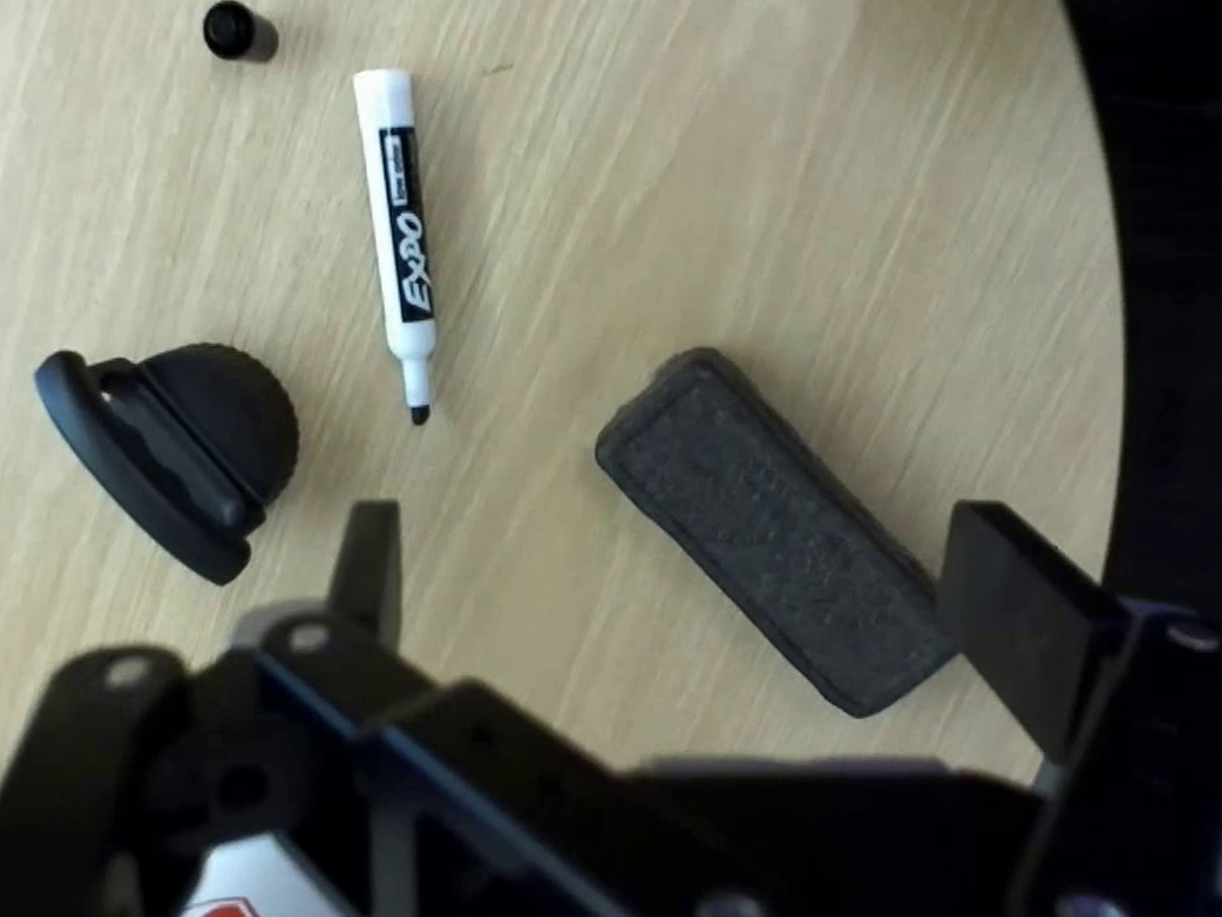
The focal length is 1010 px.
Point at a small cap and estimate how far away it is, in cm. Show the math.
Position in the image: (235, 32)
Endpoints: (202, 29), (275, 32)
Apparent span = √((275 − 202)² + (32 − 29)²) = 73 px
Physical span ≈ 2.4 cm
Depth = focal length × physical span ÷ apparent span = 1010 × 2.4 ÷ 73 = 33.2 cm
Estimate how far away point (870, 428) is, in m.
0.34
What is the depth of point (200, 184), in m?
0.36
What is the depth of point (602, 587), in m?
0.37
